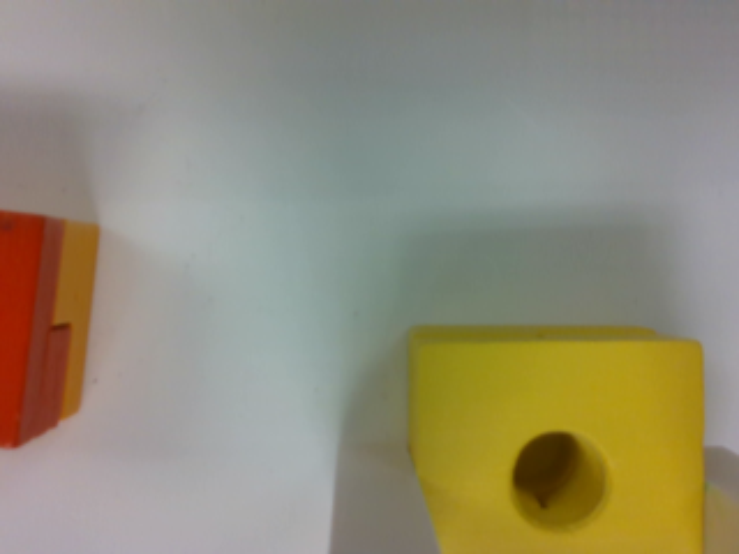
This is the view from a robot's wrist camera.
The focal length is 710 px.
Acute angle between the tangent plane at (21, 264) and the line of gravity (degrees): 87 degrees
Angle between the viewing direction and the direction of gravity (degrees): 3 degrees
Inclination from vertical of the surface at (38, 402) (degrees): 1 degree
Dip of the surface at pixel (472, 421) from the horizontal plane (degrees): 6 degrees
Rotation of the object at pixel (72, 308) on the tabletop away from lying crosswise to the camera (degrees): 83 degrees
